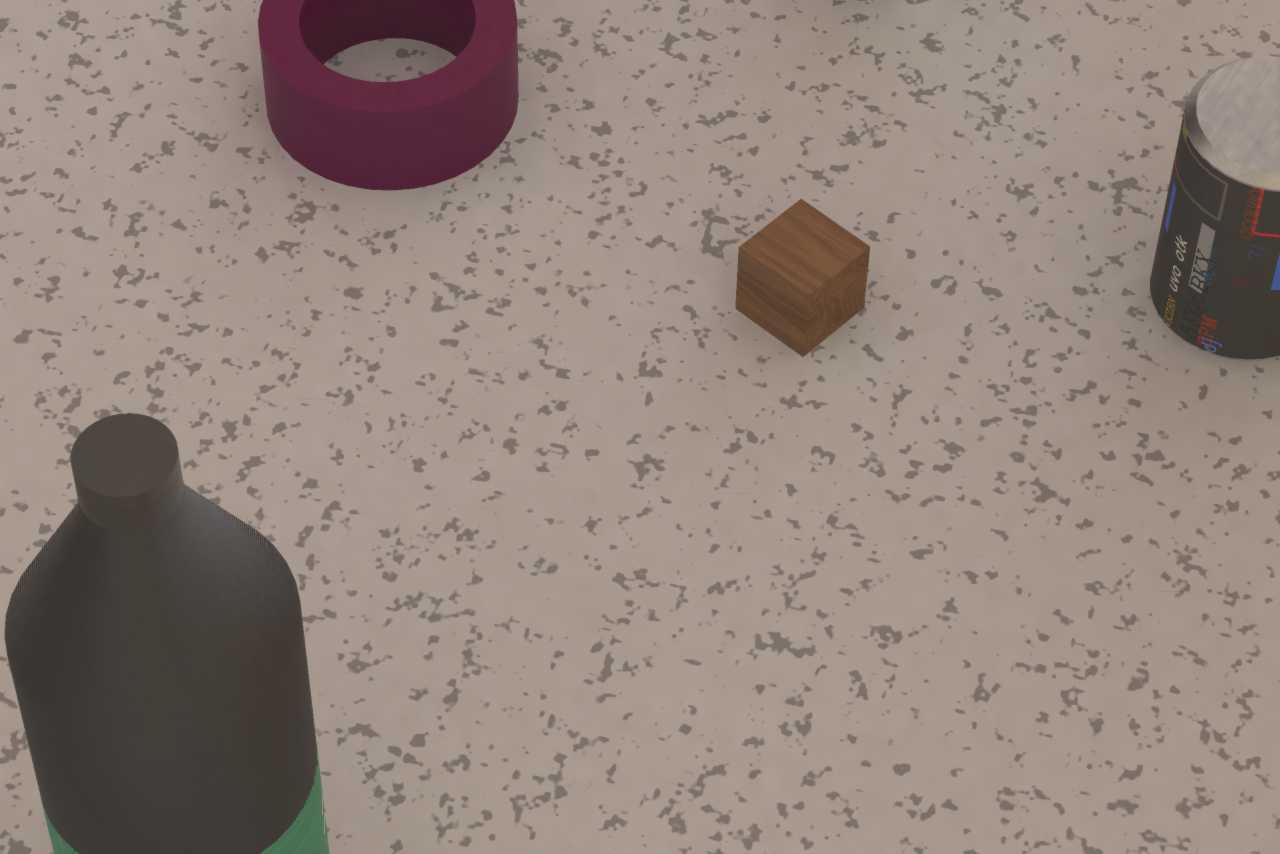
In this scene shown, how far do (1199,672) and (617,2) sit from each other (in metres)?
0.430

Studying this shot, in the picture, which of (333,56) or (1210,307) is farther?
(333,56)

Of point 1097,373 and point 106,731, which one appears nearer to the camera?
point 106,731

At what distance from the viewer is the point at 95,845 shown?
0.999 m

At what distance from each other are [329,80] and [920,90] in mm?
264

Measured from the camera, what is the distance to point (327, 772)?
3.988 feet

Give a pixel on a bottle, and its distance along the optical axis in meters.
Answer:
[163,666], 0.937 meters

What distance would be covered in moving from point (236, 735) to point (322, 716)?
0.894ft

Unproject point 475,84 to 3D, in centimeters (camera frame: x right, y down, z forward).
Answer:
(-6.9, -14.4, 137.7)

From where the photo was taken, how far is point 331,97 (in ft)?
4.497

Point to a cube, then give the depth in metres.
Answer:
(802, 277), 1.323 metres

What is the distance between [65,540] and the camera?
0.937 meters

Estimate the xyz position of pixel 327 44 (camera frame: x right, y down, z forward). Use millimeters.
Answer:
(-138, -169, 1445)

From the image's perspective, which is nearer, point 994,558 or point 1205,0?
point 994,558

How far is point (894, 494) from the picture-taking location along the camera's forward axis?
1.302 m

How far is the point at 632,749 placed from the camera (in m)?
1.224

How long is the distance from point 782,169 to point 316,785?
0.470 metres

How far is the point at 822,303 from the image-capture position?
4.368 ft

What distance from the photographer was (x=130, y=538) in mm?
918
